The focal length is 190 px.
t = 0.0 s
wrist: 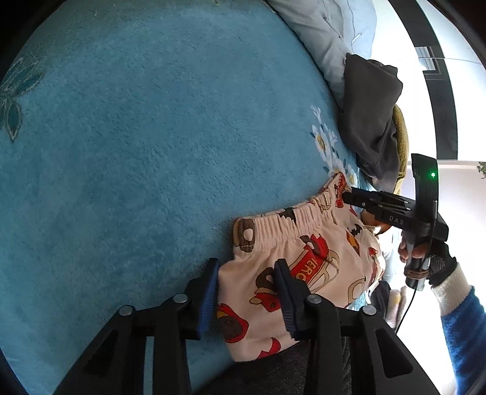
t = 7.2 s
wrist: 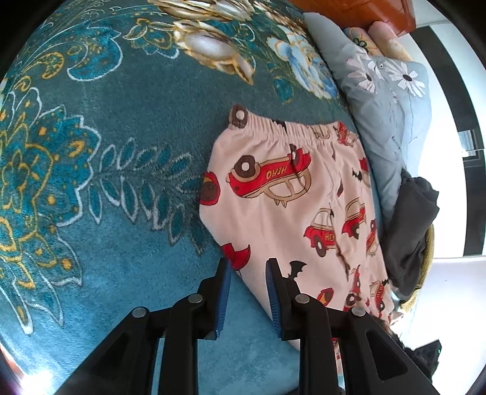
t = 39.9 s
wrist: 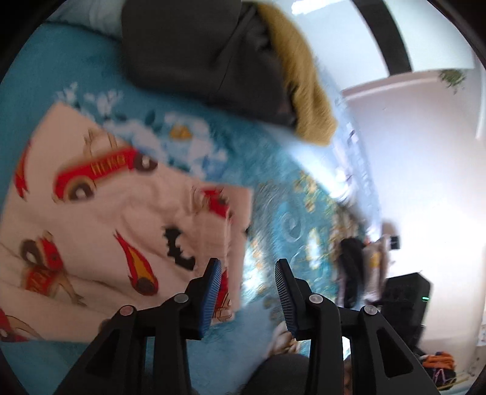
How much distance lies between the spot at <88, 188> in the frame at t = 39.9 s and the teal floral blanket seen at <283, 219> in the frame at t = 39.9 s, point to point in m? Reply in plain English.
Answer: That's roughly 0.265 m.
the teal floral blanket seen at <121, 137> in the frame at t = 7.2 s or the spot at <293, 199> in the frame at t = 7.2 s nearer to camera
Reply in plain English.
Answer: The teal floral blanket seen at <121, 137> in the frame at t = 7.2 s, it seems.
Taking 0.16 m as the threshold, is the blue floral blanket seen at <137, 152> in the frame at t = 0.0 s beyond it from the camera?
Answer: no
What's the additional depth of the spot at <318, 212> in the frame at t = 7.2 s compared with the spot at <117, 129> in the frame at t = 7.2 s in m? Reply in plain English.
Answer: 0.094 m, approximately.
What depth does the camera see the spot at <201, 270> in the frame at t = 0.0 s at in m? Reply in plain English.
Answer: 0.116 m, roughly.
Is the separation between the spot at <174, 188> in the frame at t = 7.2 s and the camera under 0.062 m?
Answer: no
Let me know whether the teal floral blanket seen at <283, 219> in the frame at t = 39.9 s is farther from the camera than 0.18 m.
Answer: yes
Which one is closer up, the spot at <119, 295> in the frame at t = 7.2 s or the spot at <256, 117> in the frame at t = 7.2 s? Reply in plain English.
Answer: The spot at <119, 295> in the frame at t = 7.2 s.
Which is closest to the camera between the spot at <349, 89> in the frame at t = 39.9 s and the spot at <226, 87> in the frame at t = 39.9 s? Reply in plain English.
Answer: Closer: the spot at <226, 87> in the frame at t = 39.9 s
